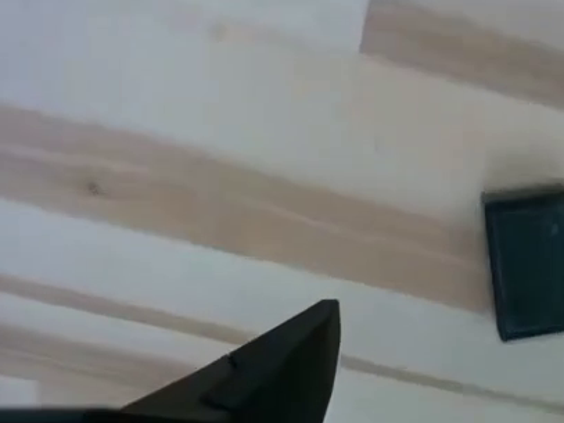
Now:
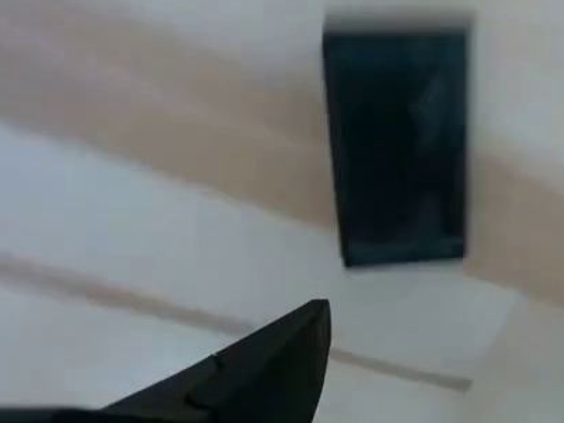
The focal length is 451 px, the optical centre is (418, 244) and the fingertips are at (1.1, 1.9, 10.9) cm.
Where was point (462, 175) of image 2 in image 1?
out of view
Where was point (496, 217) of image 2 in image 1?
out of view
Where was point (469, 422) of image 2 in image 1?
out of view
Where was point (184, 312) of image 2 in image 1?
[394, 371]
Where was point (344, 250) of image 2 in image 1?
[499, 328]
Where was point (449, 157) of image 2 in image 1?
out of view
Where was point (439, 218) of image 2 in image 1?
out of view
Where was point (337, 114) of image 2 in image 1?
[498, 252]
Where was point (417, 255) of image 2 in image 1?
[550, 329]
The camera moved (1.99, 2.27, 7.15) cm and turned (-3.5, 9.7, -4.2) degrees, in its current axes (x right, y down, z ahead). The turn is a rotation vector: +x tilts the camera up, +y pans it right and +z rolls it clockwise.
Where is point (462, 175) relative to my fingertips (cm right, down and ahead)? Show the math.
Same point in image 1: out of view, so can't triangulate
Depth ≈ 11.3 cm
Right of the camera = (x − centre x) × depth ÷ focal length = (462 − 418) × 11.3 ÷ 451 = 1.1 cm
Down from the camera = (y − centre y) × depth ÷ focal length = (175 − 244) × 11.3 ÷ 451 = -1.7 cm
Offset = (right, down, depth) − fingertips = (1.1, -1.7, 11.3) − (1.1, 1.9, 10.9) = (0.0, -3.6, 0.4) cm
Would the fingertips close on that exact spot? no
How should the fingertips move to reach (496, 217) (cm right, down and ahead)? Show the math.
Same point in image 1: out of view, so can't triangulate
Depth ≈ 13.9 cm
Right of the camera = (x − centre x) × depth ÷ focal length = (496 − 418) × 13.9 ÷ 451 = 2.4 cm
Down from the camera = (y − centre y) × depth ÷ focal length = (217 − 244) × 13.9 ÷ 451 = -0.8 cm
Offset = (right, down, depth) − fingertips = (2.4, -0.8, 13.9) − (1.1, 1.9, 10.9) = (1.3, -2.7, 3.0) cm
Would the fingertips close on that exact spot? no
